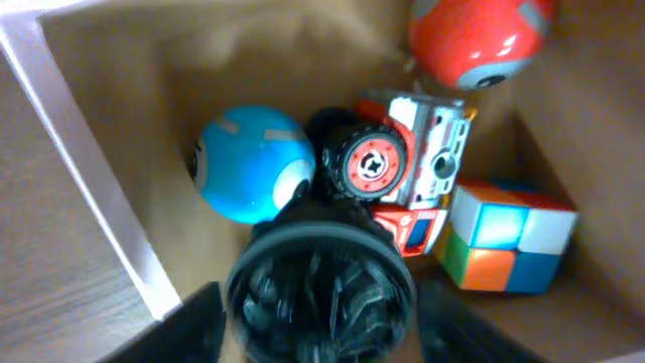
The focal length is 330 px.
Question: Would 'it's to the left of the blue ball at (254, 160)' be a correct hint for locating the colour cube at (498, 251) in this photo?
Answer: no

Question: From the camera's viewpoint, would 'go left of the blue ball at (254, 160)' be a good hint for finding the red ball at (476, 36)?
Answer: no

Question: Is the horizontal gap from the red ball at (476, 36) to the right edge bigger than half the image width?
Answer: no

